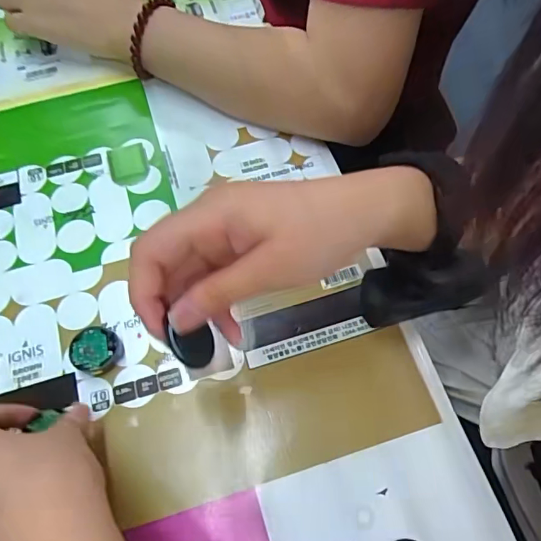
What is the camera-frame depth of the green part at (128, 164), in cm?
37.5
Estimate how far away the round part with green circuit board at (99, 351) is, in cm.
30.5
